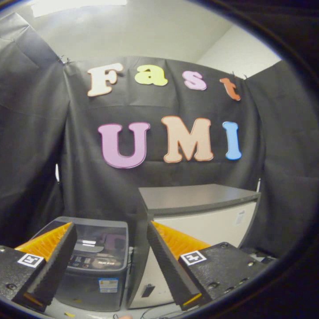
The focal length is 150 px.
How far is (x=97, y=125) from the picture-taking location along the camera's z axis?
0.755 meters

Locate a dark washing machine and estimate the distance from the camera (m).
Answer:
[94,265], 0.299 m

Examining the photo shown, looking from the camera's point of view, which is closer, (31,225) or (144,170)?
(31,225)

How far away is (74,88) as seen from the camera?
0.746 meters

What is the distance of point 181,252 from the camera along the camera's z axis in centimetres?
8.7

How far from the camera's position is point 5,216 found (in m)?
0.236

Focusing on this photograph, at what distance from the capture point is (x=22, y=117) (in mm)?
366

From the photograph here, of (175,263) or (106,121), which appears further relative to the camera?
(106,121)

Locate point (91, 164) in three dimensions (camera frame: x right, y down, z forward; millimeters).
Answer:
(-368, 28, 728)

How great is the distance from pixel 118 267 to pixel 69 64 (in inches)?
56.89

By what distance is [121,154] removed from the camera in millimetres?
764

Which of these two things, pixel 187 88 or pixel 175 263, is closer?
pixel 175 263

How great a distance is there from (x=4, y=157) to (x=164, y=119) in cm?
80.3

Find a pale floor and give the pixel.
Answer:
(94, 313)

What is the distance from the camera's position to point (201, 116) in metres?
0.858

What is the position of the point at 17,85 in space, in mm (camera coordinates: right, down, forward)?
(-546, -392, 302)

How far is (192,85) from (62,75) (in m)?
0.905

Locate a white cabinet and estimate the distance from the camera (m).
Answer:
[204, 222], 0.311 m

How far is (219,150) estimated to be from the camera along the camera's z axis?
0.863 m

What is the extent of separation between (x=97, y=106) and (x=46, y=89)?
0.337 meters
